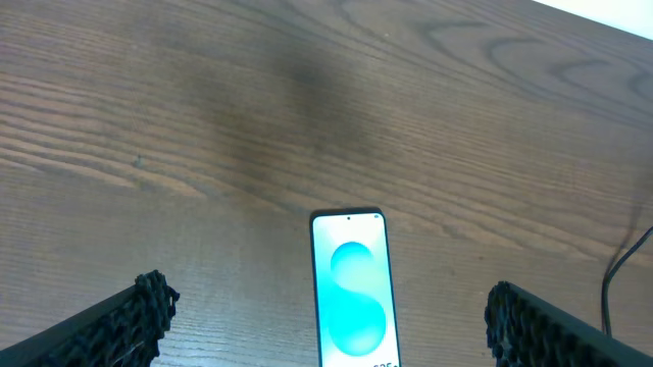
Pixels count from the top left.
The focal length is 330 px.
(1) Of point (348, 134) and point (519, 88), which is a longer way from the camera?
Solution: Point (519, 88)
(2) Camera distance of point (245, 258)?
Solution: 301 millimetres
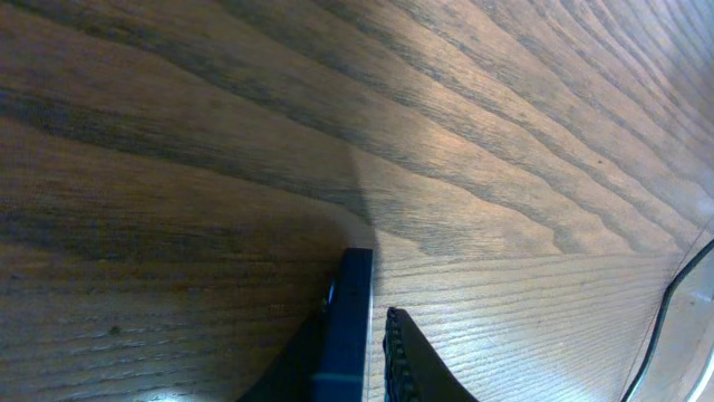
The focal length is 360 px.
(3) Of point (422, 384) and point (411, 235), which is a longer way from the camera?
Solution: Point (411, 235)
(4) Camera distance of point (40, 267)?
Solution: 60 millimetres
